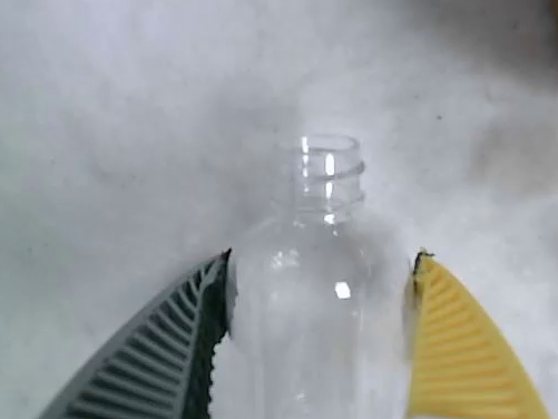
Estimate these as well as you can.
Looking through the camera, pixel (345, 283) is about 13.1 centimetres away.
The depth at pixel (476, 212) is 12.8 centimetres.
Judging by eye, pixel (11, 74) is 12.6 centimetres from the camera.
Pixel (214, 91) is at a depth of 12.4 centimetres.
In this image, the depth of pixel (495, 107) is roughly 11.9 centimetres.
